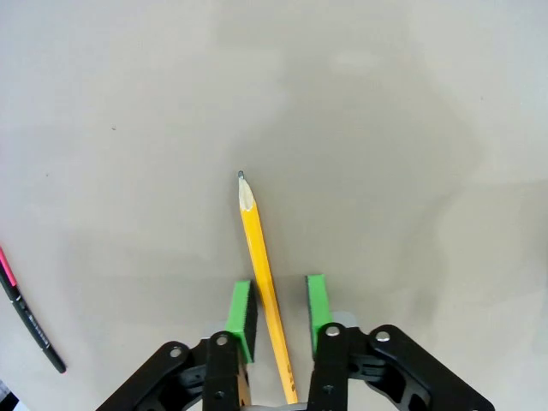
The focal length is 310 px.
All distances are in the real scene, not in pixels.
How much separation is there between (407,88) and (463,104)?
0.095 feet

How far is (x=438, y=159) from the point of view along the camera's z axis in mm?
126

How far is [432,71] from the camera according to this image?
11.1 centimetres

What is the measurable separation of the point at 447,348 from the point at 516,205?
0.106 metres

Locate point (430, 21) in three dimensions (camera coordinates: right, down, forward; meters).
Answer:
(0.066, -0.080, 0.103)

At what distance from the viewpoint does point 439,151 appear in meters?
0.125

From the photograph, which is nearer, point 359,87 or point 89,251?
point 359,87

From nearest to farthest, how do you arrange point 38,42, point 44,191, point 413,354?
point 413,354, point 38,42, point 44,191

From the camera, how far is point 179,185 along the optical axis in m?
0.141

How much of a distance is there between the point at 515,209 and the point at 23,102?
11.00 inches

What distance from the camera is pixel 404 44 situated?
0.108 m

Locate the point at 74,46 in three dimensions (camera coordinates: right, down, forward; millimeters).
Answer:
(-99, -81, 115)

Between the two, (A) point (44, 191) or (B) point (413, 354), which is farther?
(A) point (44, 191)

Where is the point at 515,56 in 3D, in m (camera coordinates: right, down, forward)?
(0.115, -0.074, 0.101)

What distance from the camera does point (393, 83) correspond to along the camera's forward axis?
0.379ft

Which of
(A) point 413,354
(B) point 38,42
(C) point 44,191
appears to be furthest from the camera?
(C) point 44,191

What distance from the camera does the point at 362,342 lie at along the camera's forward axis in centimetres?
9.9

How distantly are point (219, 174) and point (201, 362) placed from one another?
0.262ft

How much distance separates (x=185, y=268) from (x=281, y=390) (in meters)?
0.117

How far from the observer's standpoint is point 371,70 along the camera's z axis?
0.375 ft

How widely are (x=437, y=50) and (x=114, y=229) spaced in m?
0.181

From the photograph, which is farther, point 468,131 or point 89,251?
point 89,251

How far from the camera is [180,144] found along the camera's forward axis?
0.133 meters
